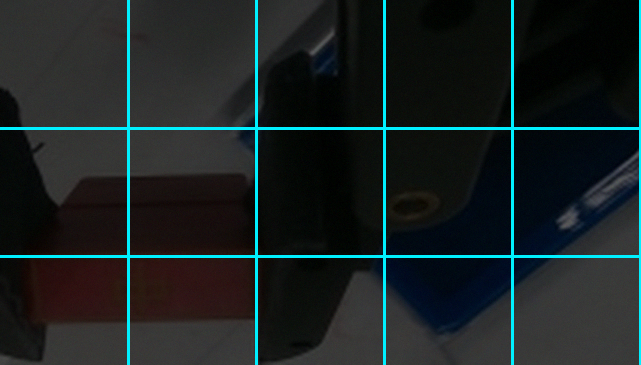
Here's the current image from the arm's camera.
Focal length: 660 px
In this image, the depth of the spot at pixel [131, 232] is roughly 10.1 cm.
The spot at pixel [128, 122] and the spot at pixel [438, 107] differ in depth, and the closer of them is the spot at pixel [438, 107].
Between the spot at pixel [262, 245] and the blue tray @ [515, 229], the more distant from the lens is the blue tray @ [515, 229].
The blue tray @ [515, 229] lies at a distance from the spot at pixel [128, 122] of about 10.7 cm.
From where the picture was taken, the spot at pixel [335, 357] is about 21.0 cm away.
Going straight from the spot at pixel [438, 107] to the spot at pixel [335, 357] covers 15.7 cm.
